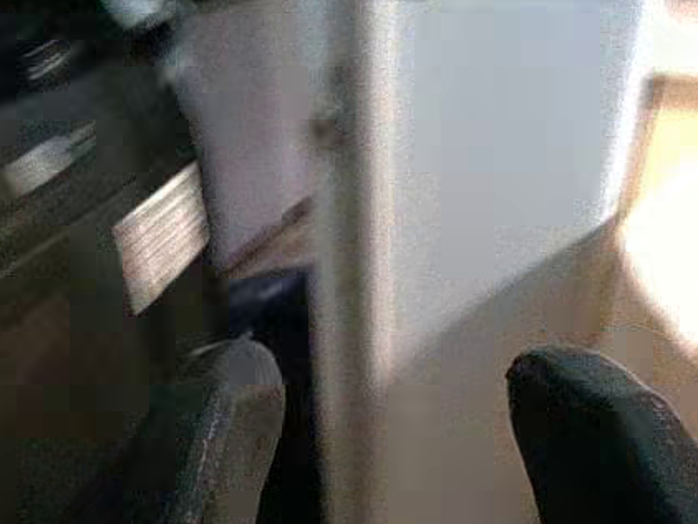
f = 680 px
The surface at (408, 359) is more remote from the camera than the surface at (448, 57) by 0.10 metres.
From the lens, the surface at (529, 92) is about 0.31 metres away.
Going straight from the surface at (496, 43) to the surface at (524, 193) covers 0.07 metres.
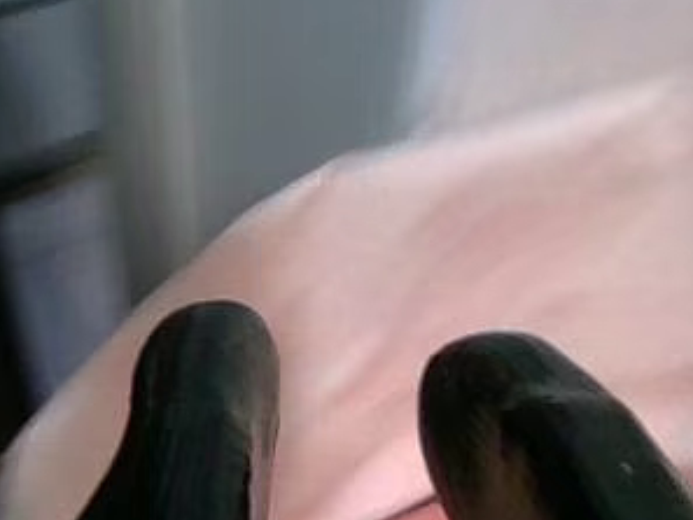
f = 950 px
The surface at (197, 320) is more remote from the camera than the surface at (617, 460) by 0.02 metres.
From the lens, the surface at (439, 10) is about 0.23 metres away.
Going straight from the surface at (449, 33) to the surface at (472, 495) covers 0.17 metres.
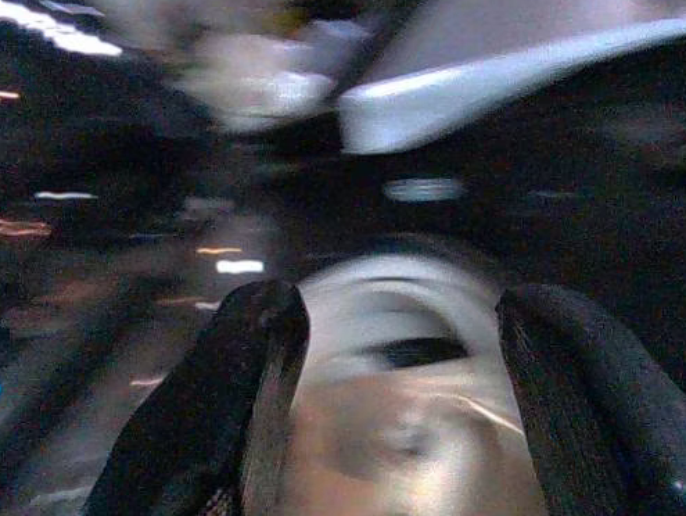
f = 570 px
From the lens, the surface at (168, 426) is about 0.07 metres away.
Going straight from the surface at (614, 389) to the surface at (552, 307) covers 0.02 metres.
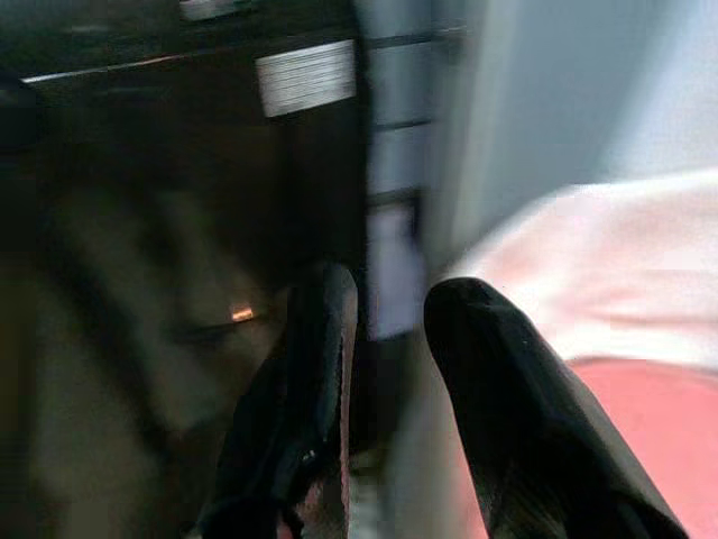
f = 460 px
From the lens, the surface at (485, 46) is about 0.26 metres away.
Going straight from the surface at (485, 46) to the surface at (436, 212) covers 0.12 metres.
